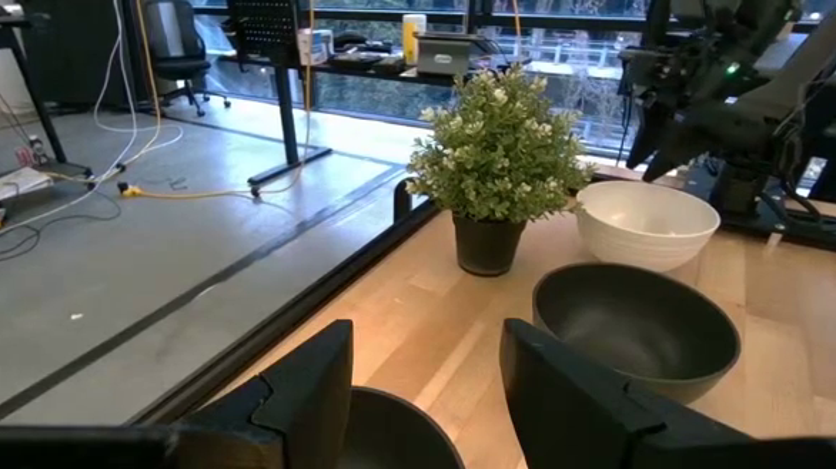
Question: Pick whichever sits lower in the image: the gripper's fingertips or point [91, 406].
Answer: Point [91, 406].

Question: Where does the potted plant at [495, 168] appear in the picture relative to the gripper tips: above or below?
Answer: Above.

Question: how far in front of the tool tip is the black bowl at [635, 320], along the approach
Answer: About 29.2 centimeters.

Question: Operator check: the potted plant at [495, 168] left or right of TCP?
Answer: Right.

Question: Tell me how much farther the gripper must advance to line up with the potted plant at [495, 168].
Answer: About 34.6 centimeters.

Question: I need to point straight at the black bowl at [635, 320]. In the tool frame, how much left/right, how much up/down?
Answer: Right by 22.2 centimeters, then down by 14.5 centimeters.

